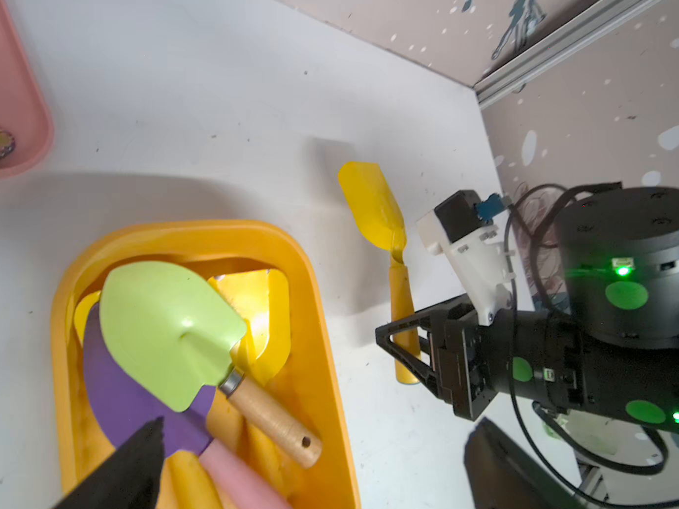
Operator: Distance from camera: which is greater, the purple shovel or the yellow blade at x=369, y=195?
Robot: yellow blade
Operator: The length of the yellow blade at x=369, y=195 is what in inches? Just the number.
Robot: 3.7
